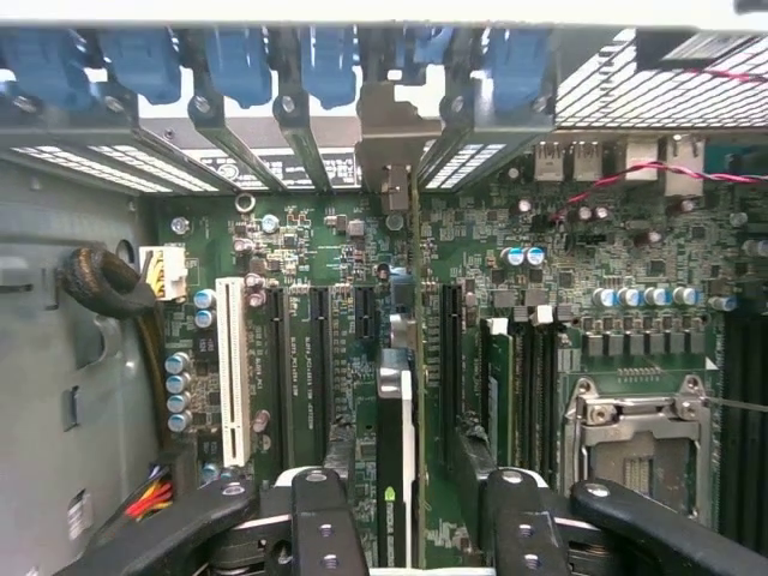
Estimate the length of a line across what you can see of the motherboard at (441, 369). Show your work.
True size: about 27.2 cm
Edge pixels: (167, 387), (723, 352)
Apparent size = sqrt((723 - 167)^2 + (387 - 352)^2) = 557 px
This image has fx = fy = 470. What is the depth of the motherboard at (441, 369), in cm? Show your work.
Depth = focal length * true size / apparent size = 470 * 27.2 / 557 = 23.0 cm
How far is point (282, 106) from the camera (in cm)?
11.2
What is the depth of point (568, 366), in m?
0.23
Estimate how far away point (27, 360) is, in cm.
14.3
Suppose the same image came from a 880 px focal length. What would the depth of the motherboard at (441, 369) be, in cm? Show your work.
Depth = focal length * true size / apparent size = 880 * 27.2 / 557 = 43.0 cm
